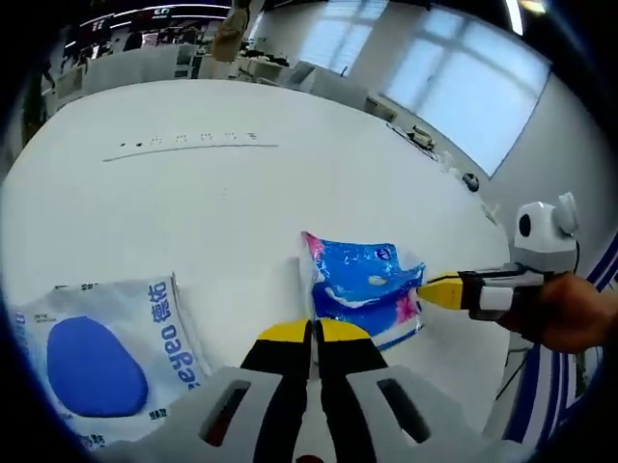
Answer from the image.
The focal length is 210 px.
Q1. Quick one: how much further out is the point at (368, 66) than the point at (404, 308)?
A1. Something like 191.9 cm.

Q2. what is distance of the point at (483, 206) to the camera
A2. About 90.9 cm from the camera.

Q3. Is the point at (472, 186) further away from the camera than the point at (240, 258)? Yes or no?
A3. yes

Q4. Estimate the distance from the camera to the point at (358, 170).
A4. 38.0 cm.

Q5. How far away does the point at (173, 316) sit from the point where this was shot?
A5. I'd say 9.5 cm.

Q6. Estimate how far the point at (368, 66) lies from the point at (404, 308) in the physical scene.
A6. Close to 311.3 cm.

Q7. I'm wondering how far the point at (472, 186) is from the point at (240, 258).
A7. They're about 146.1 cm apart.

